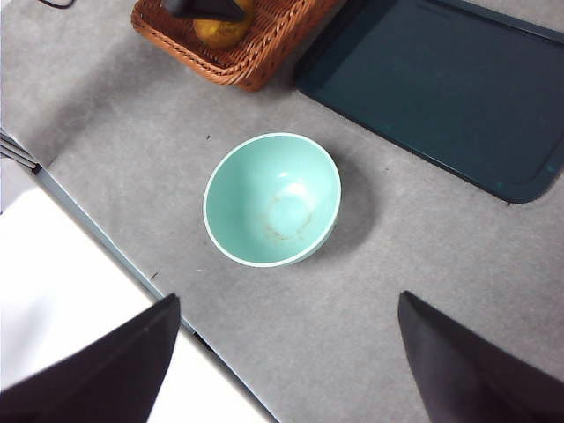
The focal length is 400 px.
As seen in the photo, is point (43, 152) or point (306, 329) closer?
point (306, 329)

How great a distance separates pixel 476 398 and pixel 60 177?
51.4cm

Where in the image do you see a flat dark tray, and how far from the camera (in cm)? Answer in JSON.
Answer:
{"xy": [440, 87], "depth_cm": 37.9}

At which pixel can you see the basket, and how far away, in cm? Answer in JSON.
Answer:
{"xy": [255, 52], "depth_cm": 37.9}

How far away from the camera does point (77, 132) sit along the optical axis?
50.0cm

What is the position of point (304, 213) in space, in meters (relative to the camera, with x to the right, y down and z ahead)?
(0.015, 0.003, 0.375)

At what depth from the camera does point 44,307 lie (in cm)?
42.0

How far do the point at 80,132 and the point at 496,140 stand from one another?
467 millimetres

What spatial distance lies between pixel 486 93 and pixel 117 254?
0.397 meters

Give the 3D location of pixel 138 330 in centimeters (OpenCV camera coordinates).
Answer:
(-3.6, 2.9, 9.7)

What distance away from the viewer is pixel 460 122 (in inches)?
14.23

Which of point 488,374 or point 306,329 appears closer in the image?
point 488,374

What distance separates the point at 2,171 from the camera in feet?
1.671

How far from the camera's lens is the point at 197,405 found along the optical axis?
0.341 m

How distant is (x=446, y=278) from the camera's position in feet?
1.059

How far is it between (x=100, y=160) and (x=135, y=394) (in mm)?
435

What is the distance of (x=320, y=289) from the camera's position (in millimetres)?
349

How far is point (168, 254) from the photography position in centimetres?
40.4
